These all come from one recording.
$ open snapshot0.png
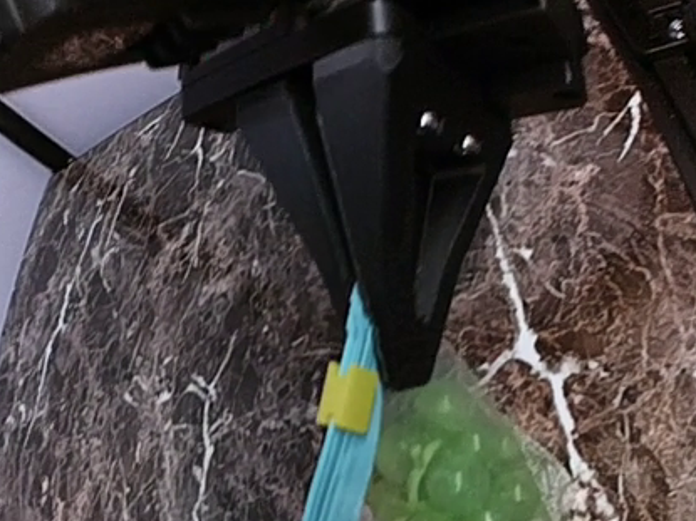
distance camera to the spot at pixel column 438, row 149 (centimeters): 14.1
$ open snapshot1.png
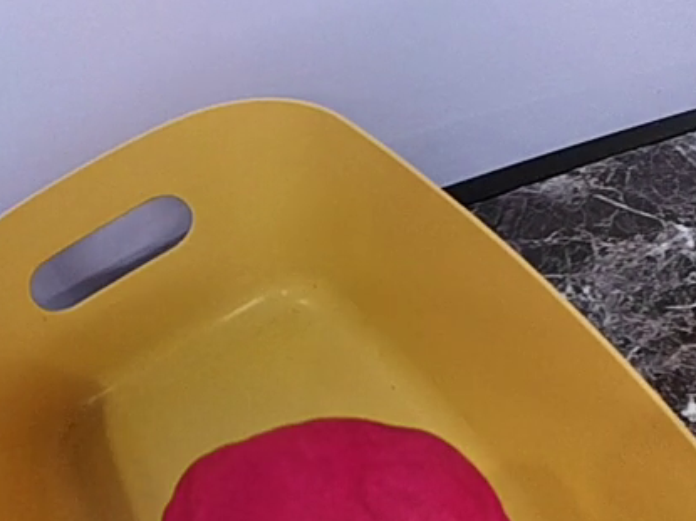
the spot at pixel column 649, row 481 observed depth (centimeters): 14.3
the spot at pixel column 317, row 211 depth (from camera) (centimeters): 25.8
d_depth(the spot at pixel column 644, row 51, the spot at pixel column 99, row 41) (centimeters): 12.8
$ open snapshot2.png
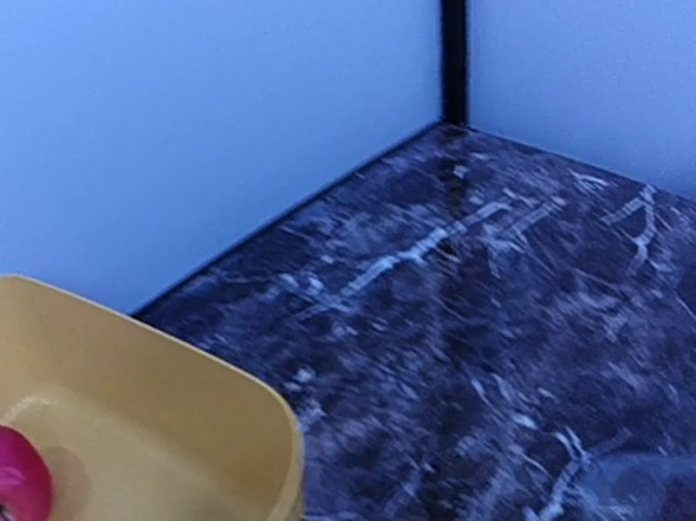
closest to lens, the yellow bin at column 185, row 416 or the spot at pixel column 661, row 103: yellow bin at column 185, row 416
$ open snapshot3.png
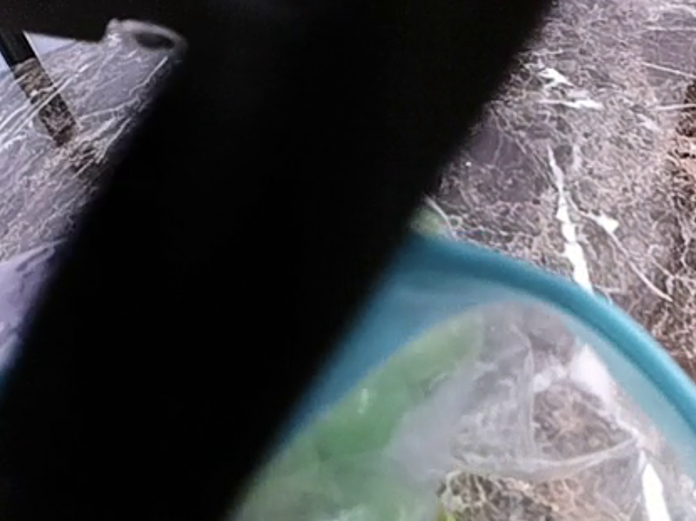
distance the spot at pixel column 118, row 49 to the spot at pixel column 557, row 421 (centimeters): 48.1
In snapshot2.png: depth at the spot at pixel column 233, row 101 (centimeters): 53.6
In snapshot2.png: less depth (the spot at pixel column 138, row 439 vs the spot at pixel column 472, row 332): spot at pixel column 138, row 439
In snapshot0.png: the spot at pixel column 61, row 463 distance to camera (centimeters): 44.0
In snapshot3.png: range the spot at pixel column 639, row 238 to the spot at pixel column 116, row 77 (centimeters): 38.9
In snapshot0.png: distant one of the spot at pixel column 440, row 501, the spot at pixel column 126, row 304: spot at pixel column 126, row 304
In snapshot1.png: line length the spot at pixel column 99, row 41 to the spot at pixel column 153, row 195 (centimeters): 7.1
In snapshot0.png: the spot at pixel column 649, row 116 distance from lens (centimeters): 32.0
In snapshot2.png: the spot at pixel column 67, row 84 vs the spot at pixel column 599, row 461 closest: spot at pixel column 599, row 461
